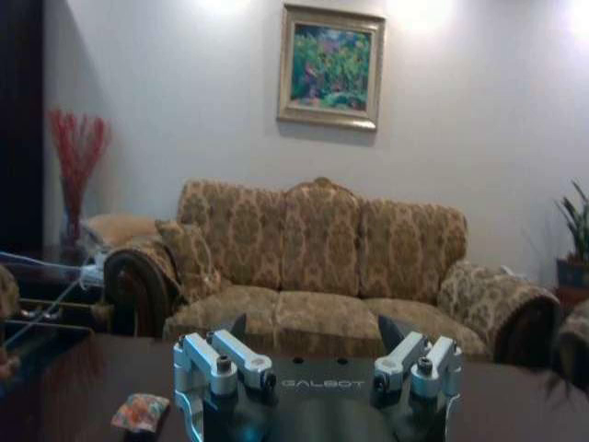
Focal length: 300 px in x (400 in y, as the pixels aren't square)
**Question:** distance camera the packet near <141, 411>
**Answer:** Roughly 0.62 m

**Question:** Need depth of the surface at <235, 55> from the camera.
**Answer:** Roughly 2.29 m

**Question:** Please tell me the depth of the surface at <450, 177> as seen from the camera.
**Answer:** Roughly 2.34 m

**Question:** Where along the depth axis is the surface at <294, 120>, counting from the camera?
**Answer:** Roughly 2.31 m

